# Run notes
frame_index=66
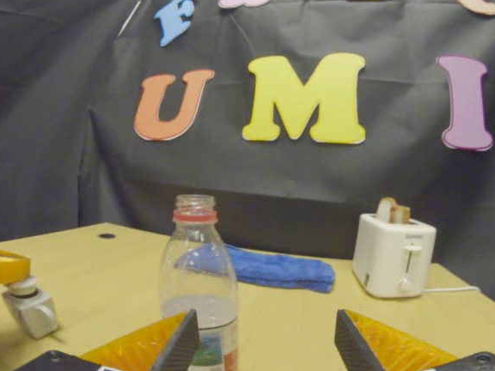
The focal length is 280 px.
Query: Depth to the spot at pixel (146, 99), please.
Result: 93.1cm
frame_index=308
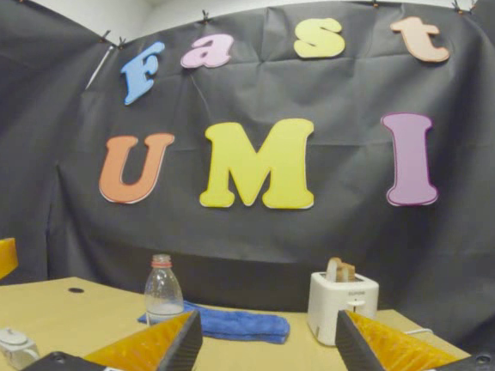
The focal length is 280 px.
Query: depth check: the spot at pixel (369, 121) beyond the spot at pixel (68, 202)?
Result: no
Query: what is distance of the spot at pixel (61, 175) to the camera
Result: 94.8cm
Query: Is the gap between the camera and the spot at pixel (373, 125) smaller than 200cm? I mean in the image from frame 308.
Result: yes
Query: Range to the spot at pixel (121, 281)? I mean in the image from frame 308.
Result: 87.3cm
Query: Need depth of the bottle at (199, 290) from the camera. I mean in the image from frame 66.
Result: 18.7cm
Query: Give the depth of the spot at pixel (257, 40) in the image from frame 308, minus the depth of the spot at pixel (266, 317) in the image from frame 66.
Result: 61.1cm
